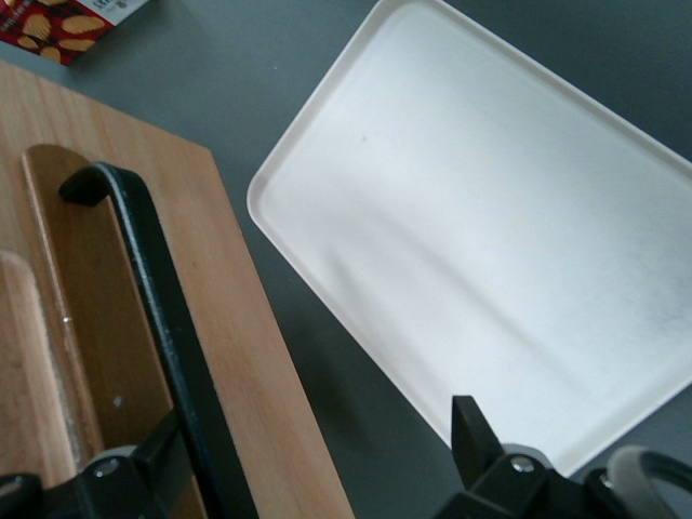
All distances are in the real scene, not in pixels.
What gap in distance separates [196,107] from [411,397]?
1.320 feet

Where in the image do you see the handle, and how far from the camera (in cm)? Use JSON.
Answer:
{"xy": [162, 313], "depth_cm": 12.6}

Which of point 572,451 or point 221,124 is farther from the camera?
point 221,124

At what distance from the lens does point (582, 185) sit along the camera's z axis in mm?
313

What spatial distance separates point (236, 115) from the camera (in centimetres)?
46.3

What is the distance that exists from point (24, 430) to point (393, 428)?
29.9 centimetres

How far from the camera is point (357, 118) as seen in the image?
0.396 m

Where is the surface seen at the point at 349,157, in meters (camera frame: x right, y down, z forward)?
(-0.001, -0.098, 0.398)

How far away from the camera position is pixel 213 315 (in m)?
0.199

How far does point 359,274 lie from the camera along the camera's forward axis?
390 millimetres

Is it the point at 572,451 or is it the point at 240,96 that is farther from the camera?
the point at 240,96

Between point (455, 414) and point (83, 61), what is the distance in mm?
698

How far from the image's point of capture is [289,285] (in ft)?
1.392

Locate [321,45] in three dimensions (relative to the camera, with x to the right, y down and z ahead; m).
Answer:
(-0.029, -0.216, 0.418)

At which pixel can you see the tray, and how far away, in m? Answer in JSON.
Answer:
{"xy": [486, 238], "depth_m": 0.342}

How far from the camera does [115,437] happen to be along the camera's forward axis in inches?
5.23

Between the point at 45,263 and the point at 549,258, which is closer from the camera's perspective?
the point at 45,263

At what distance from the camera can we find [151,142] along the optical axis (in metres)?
0.227

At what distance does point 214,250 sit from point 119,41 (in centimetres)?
49.8
